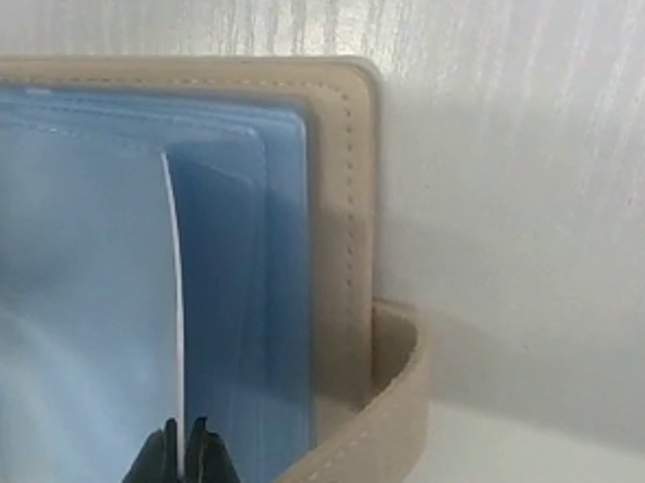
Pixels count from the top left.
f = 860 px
Depth reading at the surface at 468,95 (centimetres)? Answer in JSON.
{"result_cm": 13.6}

Find the depth of the surface at 444,121. Answer in centimetres. Answer in JSON.
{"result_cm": 13.8}

Along the viewing direction, how far away is the surface at 449,280 (centimetres)? Answer in JSON.
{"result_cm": 14.9}

